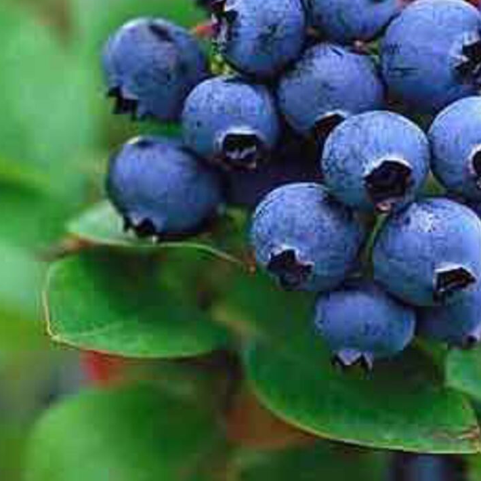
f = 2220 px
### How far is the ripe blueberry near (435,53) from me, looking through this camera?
253 millimeters.

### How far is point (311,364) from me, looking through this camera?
279 millimeters.

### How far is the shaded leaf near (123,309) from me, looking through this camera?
272 millimeters.

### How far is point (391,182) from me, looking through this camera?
249 millimeters.

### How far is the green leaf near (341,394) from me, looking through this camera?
268 millimeters.

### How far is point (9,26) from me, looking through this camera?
346 millimeters.

